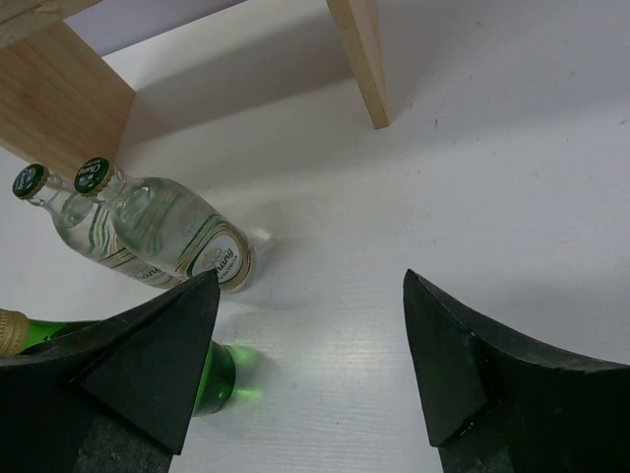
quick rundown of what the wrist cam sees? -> Two clear glass bottles with green caps are on a white surface at the left, with a green glass bottle partly hidden behind the left gripper finger. Pale wooden uprights stand at the top left and top centre. Two black gripper fingers reach in from the bottom, and the right side of the surface is mostly empty.
Left of the end effector or right of it, where's the point at (212, 380)? -> left
To grab the shelf leg at (358, 59), do I steer left or right? -> right
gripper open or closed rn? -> open
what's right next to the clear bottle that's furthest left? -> another clear bottle with a green cap
